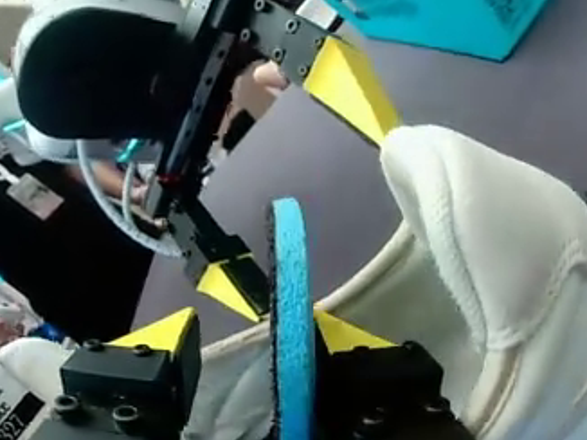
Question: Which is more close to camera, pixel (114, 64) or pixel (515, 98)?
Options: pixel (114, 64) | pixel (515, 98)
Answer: pixel (114, 64)

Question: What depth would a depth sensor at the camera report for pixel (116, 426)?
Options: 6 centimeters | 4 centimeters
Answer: 6 centimeters

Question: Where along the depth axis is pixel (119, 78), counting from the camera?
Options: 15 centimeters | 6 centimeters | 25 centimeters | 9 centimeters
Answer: 15 centimeters

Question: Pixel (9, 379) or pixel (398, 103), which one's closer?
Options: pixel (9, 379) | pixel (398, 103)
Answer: pixel (9, 379)

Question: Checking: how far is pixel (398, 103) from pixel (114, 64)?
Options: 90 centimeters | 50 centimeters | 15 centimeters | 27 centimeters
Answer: 27 centimeters

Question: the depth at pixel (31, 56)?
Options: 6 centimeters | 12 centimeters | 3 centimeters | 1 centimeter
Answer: 12 centimeters

